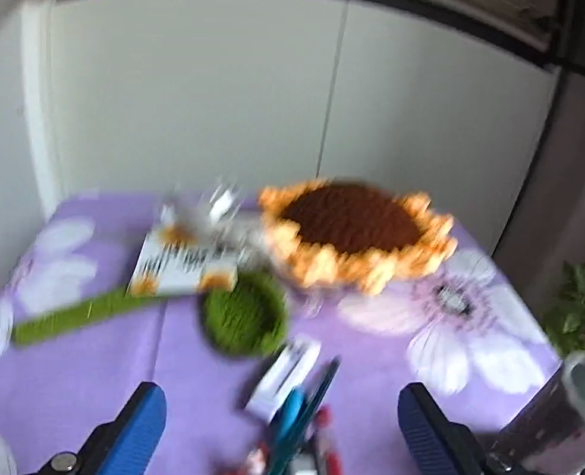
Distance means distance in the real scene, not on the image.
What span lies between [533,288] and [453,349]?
0.702m

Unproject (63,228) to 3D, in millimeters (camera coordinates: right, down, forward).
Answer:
(-278, -20, 385)

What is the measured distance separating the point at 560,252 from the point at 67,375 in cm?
97.4

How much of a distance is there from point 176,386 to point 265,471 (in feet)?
0.313

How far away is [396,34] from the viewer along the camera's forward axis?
586mm

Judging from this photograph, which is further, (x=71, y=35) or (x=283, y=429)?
(x=71, y=35)

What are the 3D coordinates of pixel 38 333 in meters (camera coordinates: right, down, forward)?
(-0.208, 0.070, 0.239)

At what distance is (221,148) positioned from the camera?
66.5 cm

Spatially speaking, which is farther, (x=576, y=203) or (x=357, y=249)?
(x=576, y=203)

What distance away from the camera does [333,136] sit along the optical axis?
27.02 inches

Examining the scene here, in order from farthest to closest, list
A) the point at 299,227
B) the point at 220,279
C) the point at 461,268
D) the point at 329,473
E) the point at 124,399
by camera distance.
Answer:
the point at 461,268 → the point at 299,227 → the point at 220,279 → the point at 124,399 → the point at 329,473

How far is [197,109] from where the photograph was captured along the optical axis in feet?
2.014

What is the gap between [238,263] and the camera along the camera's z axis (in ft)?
1.019

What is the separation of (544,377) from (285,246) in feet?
0.963

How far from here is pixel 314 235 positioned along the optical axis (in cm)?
33.1

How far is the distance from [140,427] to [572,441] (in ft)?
0.725

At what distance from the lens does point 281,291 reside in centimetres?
28.4

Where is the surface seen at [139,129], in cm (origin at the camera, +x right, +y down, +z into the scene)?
(-27.8, -20.7, 61.2)

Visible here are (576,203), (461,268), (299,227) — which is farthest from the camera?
(576,203)

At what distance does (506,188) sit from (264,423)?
0.853 m

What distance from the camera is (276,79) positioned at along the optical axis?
610mm

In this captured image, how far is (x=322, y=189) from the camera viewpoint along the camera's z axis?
0.360 metres
